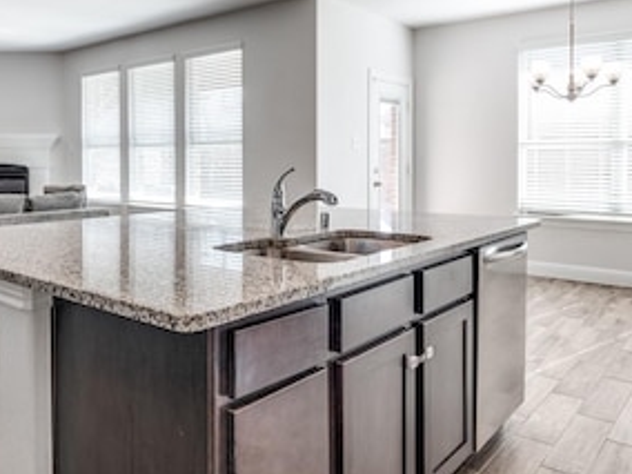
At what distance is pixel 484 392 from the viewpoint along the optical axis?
2542 millimetres

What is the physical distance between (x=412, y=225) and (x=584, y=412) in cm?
134

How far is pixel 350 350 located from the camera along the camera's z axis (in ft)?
5.40

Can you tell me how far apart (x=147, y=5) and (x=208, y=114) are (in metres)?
1.30

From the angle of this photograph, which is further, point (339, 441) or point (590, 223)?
point (590, 223)

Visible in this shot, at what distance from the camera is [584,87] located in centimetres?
567

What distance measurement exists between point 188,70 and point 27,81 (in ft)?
10.1

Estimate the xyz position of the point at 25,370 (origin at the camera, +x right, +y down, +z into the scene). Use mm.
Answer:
(-785, 353, 1566)

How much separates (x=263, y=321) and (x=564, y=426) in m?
2.18

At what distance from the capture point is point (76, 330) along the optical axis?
1.49 metres

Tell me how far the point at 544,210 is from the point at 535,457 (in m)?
4.01

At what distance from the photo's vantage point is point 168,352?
1.28 meters

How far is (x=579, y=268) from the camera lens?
618cm

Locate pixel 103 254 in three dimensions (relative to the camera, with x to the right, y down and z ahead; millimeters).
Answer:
(-638, 48, 1725)

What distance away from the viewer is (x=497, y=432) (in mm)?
2908

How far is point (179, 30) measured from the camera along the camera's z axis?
20.5ft

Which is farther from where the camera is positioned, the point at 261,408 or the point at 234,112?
the point at 234,112

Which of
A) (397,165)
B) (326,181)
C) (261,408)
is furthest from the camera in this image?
(397,165)

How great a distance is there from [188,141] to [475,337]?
4.72 m

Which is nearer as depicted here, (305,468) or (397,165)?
(305,468)

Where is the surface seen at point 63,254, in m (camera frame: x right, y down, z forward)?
(-0.75, 0.05, 1.68)

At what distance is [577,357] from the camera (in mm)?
3948

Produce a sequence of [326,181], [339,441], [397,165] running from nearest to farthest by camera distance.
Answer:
[339,441] → [326,181] → [397,165]
